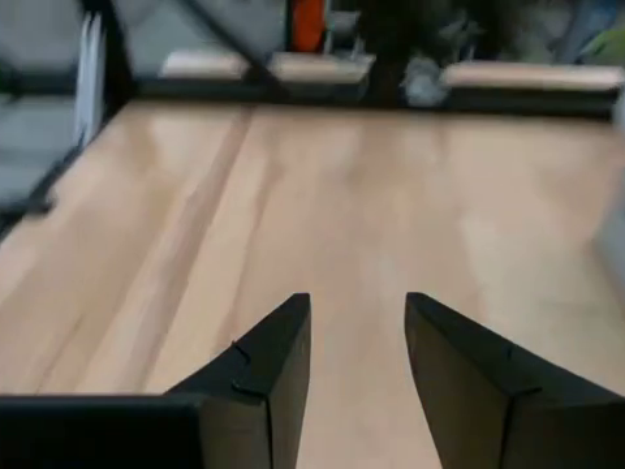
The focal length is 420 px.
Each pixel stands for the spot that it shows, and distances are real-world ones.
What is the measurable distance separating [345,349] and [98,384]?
0.169 m

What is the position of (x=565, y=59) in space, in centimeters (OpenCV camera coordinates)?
(147.9, -102.3, 243.1)

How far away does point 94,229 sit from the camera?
0.395m

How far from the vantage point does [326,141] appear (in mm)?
512

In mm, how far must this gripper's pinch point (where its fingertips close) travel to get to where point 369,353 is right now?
201

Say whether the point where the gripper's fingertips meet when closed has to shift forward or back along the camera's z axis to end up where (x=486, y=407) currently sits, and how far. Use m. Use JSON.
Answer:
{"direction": "back", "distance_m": 0.044}

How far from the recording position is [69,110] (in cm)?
58.1

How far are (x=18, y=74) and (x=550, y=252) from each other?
2.407 ft

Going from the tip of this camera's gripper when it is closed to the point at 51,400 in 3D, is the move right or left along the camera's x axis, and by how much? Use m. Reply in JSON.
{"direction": "left", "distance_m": 0.034}

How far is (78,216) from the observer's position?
0.410m

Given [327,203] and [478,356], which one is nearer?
[478,356]

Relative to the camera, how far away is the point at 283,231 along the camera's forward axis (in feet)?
1.285

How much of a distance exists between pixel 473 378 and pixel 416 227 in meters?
0.335

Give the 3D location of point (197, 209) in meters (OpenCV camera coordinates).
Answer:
(-0.114, -0.025, 0.417)

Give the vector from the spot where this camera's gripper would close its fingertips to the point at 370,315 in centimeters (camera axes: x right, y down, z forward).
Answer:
(3.3, 4.3, 21.1)

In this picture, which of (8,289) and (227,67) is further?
(227,67)

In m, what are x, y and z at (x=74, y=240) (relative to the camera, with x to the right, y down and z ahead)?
(-0.217, 0.005, 0.385)

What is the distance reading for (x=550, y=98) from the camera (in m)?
0.559

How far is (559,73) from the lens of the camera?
0.629 metres

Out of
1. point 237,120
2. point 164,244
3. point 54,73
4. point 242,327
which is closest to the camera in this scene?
point 242,327

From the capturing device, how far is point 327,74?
24.21 inches

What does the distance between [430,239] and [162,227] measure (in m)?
0.250

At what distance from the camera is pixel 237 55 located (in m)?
0.533

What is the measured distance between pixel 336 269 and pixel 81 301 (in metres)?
0.206

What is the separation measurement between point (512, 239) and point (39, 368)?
1.287 ft

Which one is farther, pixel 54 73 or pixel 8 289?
pixel 54 73

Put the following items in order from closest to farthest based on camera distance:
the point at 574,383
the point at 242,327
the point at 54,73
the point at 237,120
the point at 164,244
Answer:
1. the point at 574,383
2. the point at 242,327
3. the point at 164,244
4. the point at 237,120
5. the point at 54,73
